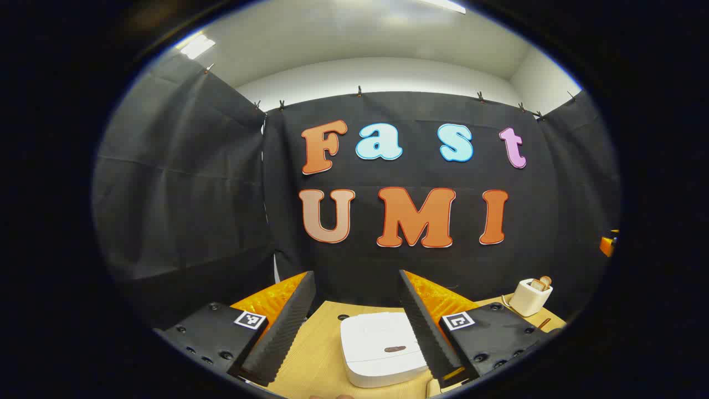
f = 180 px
Input: The surface at (388,302) to the surface at (215,116), how far?
a. 134.9 cm
b. 89.2 cm
Output: a
Input: Looking at this photo, what's the depth of the surface at (357,77)?
a. 87.8 cm
b. 43.8 cm
Output: a
Input: Give the 3D distance separating the surface at (329,259) and the surface at (330,210).
a. 27.8 cm
b. 16.4 cm
Output: a
Input: When you look at this picture and think about how far things are from the camera, which would you say is nearer, the surface at (389,298) or the surface at (288,155)?
a. the surface at (288,155)
b. the surface at (389,298)
Output: b
